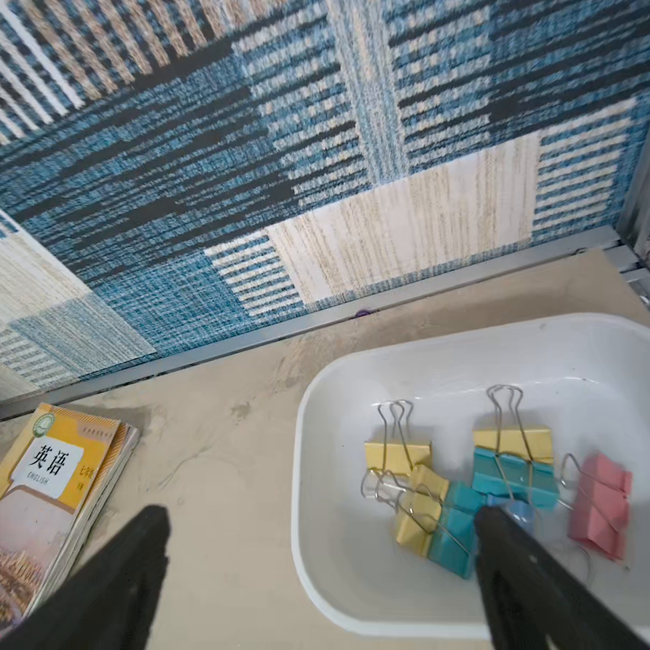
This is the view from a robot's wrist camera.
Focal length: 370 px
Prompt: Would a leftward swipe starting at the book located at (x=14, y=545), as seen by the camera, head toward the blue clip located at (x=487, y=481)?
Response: No

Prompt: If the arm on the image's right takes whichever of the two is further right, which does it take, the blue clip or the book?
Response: The blue clip

